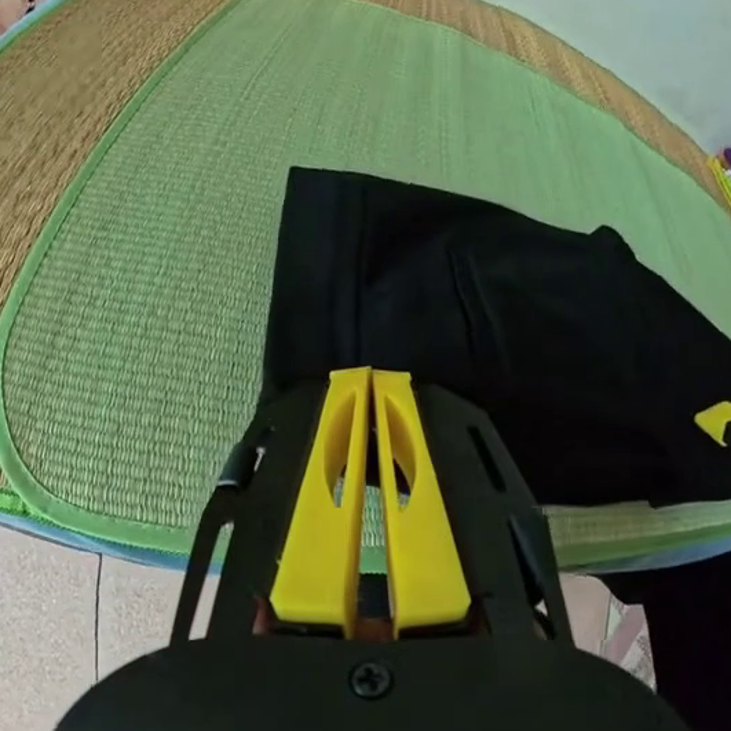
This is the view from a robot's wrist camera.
Query: Does the camera see pixel (185, 306) from a shorter distance than pixel (325, 212)? Return JSON.
Result: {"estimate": true}
Query: Does the camera see pixel (350, 59) from a shorter distance than pixel (592, 417)? Return JSON.
Result: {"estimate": false}
Query: Does the camera see pixel (344, 270) from a shorter distance than pixel (622, 274)? Return JSON.
Result: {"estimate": true}
